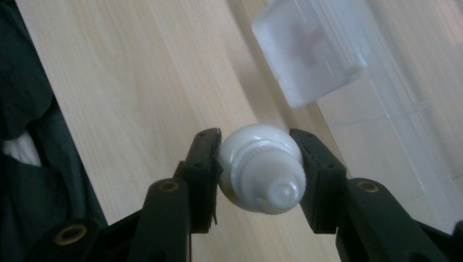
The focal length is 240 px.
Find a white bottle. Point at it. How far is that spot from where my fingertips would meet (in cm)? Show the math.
Where the fingertips would meet: at (249, 144), depth ≈ 11.2 cm
White bottle: at (262, 177), depth ≈ 7.1 cm
Ahead = object depth - fingertip depth = 7.1 - 11.2 = -4.1 cm
Right of the fingertips ≈ 0.1 cm
Down from the fingertips ≈ 0.7 cm
Total distance = √(ahead² + right² + down²) = √((-4.1)² + 0.1² + 0.7²) = 4.2 cm
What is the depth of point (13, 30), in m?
0.286
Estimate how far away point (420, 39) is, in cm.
22.2
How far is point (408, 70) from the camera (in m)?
0.220
